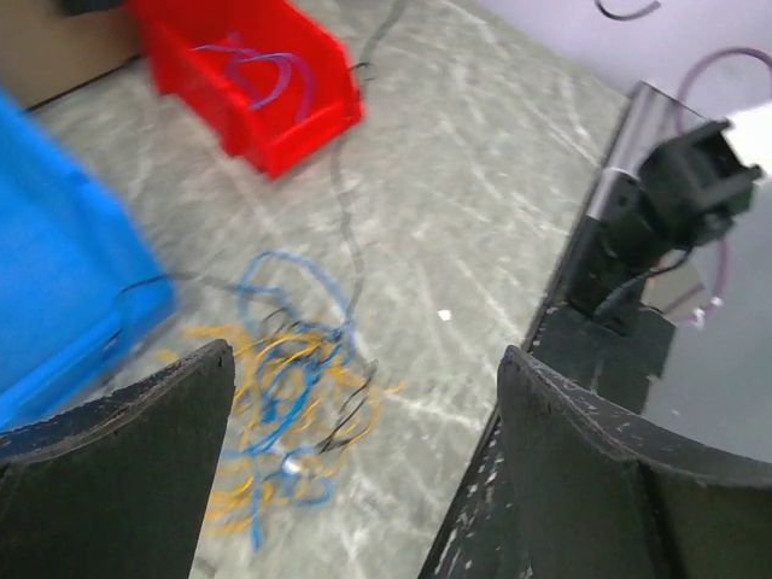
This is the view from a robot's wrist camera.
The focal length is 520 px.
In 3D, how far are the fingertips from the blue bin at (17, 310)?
327 millimeters

